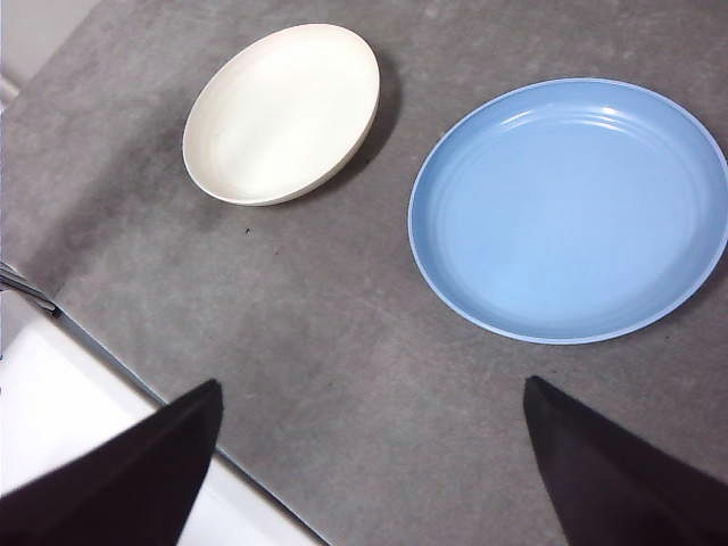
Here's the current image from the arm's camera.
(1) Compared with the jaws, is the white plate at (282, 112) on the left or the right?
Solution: Left!
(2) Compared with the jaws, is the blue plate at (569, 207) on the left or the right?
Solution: Right!
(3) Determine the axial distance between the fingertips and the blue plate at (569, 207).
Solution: Approx. 0.242 meters.
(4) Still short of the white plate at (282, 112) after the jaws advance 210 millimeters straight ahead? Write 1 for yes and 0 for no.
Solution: 1
